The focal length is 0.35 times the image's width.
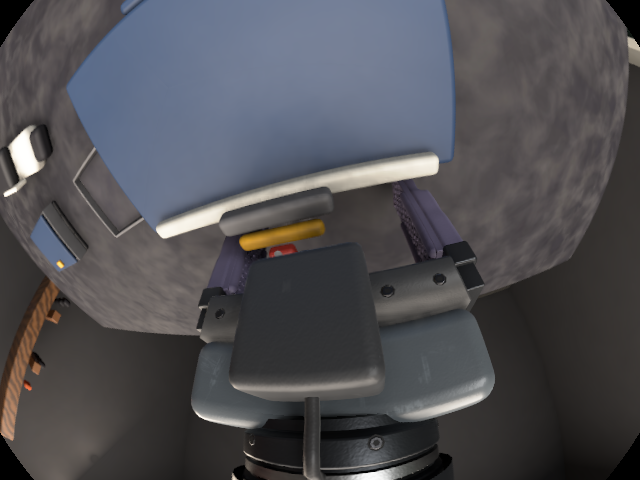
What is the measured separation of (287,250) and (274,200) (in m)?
0.022

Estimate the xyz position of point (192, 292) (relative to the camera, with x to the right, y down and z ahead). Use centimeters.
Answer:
(-16.7, 6.9, 25.8)

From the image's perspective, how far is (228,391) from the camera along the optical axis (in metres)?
0.053

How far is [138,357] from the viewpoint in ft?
4.185

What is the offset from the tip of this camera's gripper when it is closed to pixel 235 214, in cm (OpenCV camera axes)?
(-4.1, 1.6, -6.4)

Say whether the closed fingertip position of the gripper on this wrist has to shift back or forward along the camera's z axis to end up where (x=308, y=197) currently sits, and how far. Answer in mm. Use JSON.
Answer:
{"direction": "back", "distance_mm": 70}

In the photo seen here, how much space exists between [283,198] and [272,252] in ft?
0.076

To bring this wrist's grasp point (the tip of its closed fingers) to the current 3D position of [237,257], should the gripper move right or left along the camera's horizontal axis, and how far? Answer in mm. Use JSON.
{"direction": "left", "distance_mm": 48}

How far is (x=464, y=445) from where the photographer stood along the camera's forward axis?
2.999 ft

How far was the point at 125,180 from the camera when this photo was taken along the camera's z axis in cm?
8.7

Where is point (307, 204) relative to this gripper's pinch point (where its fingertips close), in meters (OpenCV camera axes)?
(-0.009, 0.013, -0.070)

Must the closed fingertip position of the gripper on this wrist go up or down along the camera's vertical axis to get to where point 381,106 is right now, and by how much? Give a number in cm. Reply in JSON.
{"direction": "up", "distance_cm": 2.4}

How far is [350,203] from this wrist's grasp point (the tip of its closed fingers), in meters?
0.026

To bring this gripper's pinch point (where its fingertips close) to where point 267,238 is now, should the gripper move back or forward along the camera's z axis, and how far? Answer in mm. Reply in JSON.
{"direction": "back", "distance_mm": 61}

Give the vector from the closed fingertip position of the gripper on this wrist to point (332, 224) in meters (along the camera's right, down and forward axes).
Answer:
(0.006, 0.014, 0.031)

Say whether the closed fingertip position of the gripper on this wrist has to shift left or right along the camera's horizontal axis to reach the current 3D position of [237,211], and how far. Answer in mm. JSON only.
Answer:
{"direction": "left", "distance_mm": 40}

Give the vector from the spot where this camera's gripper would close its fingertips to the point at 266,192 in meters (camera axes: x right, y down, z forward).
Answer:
(-0.027, 0.006, -0.063)

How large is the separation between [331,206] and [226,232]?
4.8cm

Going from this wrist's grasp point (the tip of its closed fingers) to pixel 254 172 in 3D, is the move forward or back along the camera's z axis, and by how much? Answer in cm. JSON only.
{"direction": "back", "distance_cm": 6.3}

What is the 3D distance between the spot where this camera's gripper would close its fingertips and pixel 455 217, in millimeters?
124
